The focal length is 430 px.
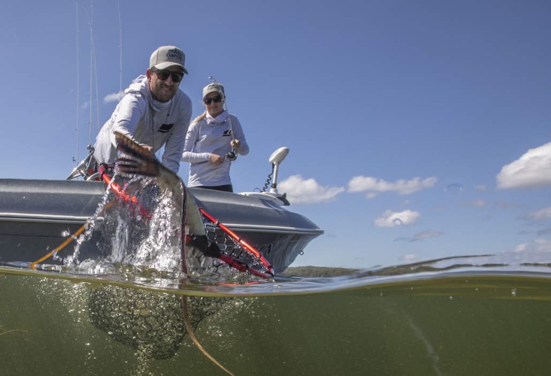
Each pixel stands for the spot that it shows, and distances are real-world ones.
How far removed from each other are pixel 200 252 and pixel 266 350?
0.85 meters

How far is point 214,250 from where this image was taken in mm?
3207

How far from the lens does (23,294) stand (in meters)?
3.54

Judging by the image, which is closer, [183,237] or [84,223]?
[183,237]

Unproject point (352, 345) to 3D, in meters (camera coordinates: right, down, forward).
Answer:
(0.56, 1.15, 3.15)

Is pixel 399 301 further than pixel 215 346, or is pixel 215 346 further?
pixel 399 301

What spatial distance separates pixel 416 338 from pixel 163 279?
6.28ft

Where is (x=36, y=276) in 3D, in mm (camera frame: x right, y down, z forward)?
(-1960, 725, 3535)

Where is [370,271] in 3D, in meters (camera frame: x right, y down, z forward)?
(0.76, 0.67, 3.43)

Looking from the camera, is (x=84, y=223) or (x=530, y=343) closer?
(x=530, y=343)

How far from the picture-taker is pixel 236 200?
477 centimetres

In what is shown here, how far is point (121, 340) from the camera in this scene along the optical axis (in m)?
2.90

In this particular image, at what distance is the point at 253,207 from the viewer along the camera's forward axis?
4.80 m

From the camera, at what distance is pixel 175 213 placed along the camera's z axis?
305 centimetres

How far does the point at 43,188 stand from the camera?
4.17m

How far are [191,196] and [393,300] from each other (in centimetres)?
189

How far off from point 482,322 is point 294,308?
55.0 inches

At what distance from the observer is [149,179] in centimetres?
315

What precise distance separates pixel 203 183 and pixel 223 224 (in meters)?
0.89

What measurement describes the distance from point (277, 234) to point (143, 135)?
5.77 ft

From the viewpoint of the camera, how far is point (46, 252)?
12.9 ft
